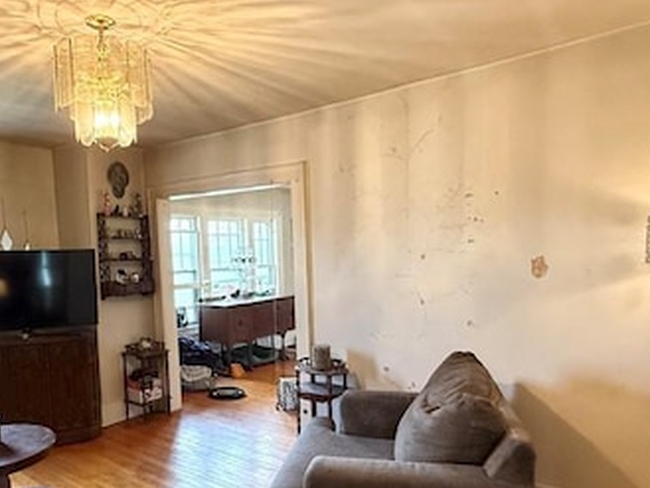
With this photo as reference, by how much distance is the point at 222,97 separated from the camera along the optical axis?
10.9 ft

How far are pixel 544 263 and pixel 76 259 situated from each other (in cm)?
329

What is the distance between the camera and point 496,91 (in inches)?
122

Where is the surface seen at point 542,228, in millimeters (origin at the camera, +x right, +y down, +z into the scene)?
(1088, -59, 2970)

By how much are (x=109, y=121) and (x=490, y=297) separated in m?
2.19

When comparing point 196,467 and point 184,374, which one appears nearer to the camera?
point 196,467

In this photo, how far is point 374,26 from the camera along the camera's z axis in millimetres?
2472

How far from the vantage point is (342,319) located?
372 centimetres

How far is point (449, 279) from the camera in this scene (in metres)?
3.26

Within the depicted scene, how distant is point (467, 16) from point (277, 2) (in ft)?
2.74

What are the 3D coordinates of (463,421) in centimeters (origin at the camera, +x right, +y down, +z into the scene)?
(50, 67, 203)

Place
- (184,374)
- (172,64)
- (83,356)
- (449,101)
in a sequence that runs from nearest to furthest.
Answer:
1. (172,64)
2. (449,101)
3. (83,356)
4. (184,374)

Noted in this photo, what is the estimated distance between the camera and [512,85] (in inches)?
120

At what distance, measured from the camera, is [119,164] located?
4533 mm

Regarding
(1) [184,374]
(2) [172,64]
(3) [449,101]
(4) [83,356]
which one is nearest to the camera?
(2) [172,64]

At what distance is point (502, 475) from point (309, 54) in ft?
6.68

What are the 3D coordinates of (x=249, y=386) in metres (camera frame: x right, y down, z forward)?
(-0.83, 1.55, 5.60)

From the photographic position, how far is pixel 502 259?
10.1ft

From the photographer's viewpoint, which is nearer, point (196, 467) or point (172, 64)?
point (172, 64)

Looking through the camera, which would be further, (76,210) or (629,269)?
(76,210)

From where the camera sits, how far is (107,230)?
4428 mm

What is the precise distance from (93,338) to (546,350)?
3207 mm

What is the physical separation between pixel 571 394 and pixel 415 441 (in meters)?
1.15
